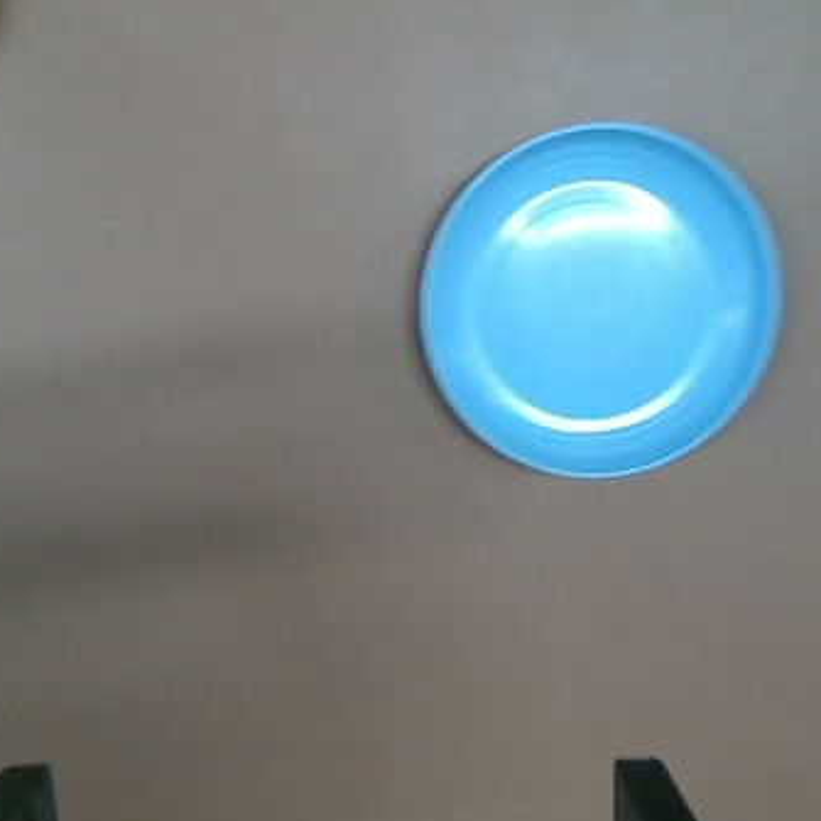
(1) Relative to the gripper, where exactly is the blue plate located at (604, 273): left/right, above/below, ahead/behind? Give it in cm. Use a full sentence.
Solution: I'd say 13.1 cm to the right, 10.5 cm up and 39.3 cm forward.
